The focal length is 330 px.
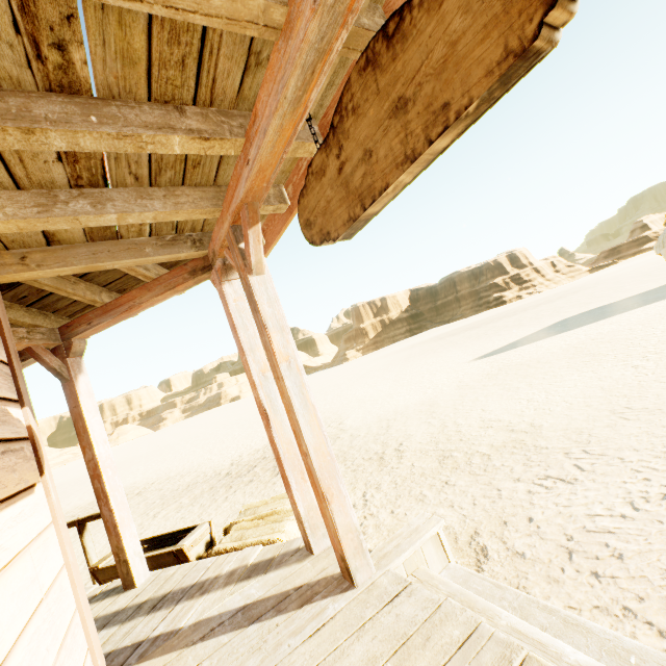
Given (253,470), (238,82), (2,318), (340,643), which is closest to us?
(238,82)

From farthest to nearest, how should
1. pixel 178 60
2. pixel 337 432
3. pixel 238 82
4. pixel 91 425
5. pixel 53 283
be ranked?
pixel 337 432 → pixel 91 425 → pixel 53 283 → pixel 238 82 → pixel 178 60

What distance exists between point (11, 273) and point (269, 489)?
5.44 m

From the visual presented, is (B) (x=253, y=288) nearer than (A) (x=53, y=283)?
Yes

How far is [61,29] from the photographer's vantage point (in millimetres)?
1243

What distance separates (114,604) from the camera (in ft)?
10.4

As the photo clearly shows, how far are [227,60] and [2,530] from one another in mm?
2402

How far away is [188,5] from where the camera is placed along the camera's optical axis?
116cm

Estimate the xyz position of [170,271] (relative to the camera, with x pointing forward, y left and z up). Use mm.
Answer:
(3186, 1558, 592)

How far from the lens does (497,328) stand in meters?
24.8

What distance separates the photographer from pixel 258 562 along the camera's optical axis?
2998mm

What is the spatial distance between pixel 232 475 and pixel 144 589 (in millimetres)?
5651

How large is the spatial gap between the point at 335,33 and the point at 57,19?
101 centimetres

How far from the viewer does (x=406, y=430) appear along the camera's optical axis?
703cm

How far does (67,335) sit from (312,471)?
3.06m

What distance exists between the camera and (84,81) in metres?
1.45

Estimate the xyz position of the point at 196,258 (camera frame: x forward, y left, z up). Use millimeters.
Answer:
(3113, 1279, 696)

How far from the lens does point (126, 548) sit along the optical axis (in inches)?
133

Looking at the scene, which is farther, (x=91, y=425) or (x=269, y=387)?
(x=91, y=425)

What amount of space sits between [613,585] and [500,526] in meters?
0.97

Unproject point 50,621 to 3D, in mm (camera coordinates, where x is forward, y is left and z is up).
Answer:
(1691, 1435, -1467)

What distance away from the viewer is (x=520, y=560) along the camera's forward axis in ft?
8.25

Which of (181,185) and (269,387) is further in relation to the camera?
(269,387)
